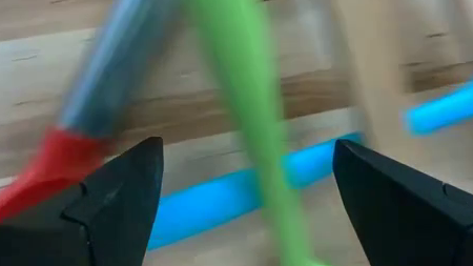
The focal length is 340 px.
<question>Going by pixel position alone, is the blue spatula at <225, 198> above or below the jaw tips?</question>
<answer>Below.</answer>
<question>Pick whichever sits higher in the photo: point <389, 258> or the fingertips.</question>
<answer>The fingertips.</answer>
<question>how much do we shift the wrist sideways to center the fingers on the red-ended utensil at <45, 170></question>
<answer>6.0 centimeters to the left.</answer>
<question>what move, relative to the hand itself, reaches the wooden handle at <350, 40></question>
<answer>4.0 centimeters to the right; 3.2 centimeters up; 3.0 centimeters forward.</answer>
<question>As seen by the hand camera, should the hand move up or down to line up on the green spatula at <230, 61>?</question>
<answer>Up.</answer>
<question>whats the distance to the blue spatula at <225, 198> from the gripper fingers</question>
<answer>Roughly 1.8 centimeters.</answer>
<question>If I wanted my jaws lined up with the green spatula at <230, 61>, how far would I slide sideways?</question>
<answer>0.6 centimeters to the left.</answer>
